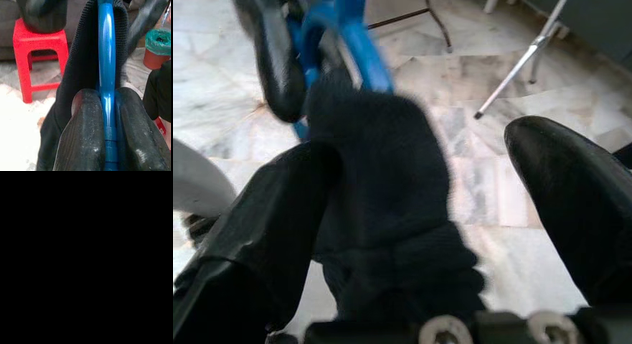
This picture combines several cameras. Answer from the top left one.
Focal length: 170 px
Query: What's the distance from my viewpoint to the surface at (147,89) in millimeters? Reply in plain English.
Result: Around 724 millimeters.
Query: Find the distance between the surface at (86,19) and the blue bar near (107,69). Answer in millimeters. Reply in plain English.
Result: 37 millimeters or so.
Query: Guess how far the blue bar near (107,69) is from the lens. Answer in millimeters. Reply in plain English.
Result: I'd estimate 90 millimeters.
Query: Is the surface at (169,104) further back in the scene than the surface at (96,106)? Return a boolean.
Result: True
